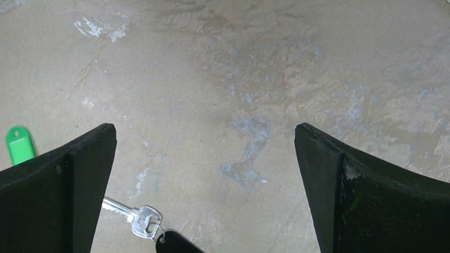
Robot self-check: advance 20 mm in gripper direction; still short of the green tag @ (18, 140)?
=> yes
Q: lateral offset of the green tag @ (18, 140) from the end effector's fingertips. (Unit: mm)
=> 160 left
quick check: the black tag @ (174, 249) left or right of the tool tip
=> left
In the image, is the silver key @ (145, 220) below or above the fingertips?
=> below
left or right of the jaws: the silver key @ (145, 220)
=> left
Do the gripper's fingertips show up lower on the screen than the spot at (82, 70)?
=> yes
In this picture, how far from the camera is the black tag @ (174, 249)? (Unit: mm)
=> 245
